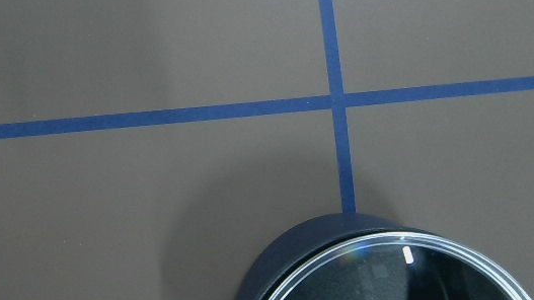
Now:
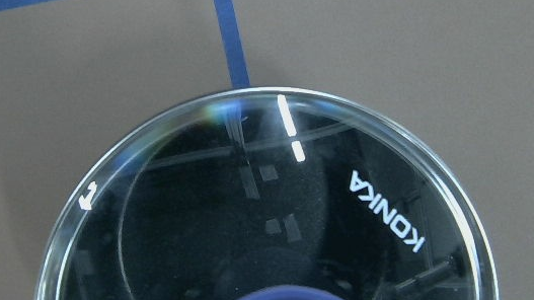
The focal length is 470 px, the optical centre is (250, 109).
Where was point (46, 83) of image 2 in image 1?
[200, 183]
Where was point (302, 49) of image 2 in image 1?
[397, 177]
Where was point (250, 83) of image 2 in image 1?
[355, 200]
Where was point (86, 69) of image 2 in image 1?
[232, 175]
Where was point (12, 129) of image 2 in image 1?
[169, 216]
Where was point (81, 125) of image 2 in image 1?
[223, 218]
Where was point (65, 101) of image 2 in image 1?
[213, 199]
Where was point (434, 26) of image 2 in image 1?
[498, 171]
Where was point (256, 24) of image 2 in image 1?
[365, 155]
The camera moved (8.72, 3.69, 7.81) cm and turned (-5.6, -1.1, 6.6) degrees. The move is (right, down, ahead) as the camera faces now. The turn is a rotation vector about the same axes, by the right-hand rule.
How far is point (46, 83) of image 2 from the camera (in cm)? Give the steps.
Same point in image 1: (200, 183)
Lens distortion: small
Corrected for the turn = (200, 183) rotated by (5.6, 1.1, -6.6) degrees = (216, 141)
Parallax in x = 216 - 46 = 170 px
Pixels from centre = 216 - 250 = -34 px
Depth = (focal length × move right - pixels from centre × move ahead) / parallax = (470 × 8.72 - (-34) × 7.81) / 170 = (4098.4 - (-265.54)) / 170 = 4363.94 / 170 = 25.7 cm
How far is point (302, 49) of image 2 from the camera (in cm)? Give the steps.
Same point in image 1: (397, 177)
Lens distortion: small
Corrected for the turn = (397, 177) rotated by (5.6, 1.1, -6.6) degrees = (410, 113)
Parallax in x = 410 - 302 = 108 px
Pixels from centre = 410 - 250 = 160 px
Depth = (focal length × move right - pixels from centre × move ahead) / parallax = (470 × 8.72 - 160 × 7.81) / 108 = (4098.4 - 1249.6) / 108 = 2848.8 / 108 = 26.4 cm
